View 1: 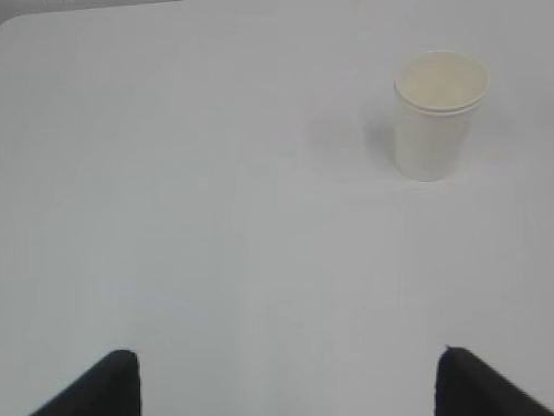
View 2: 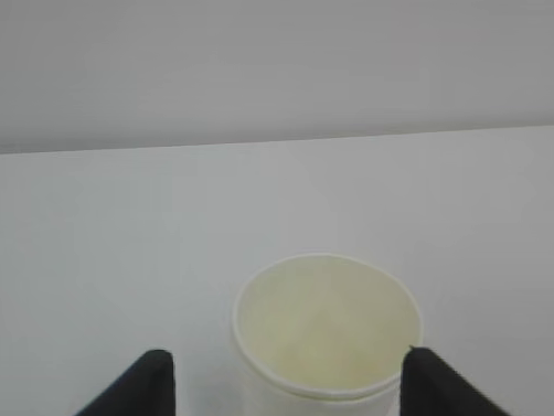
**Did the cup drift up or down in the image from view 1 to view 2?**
Down

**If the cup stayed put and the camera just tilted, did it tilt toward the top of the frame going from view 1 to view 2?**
Yes

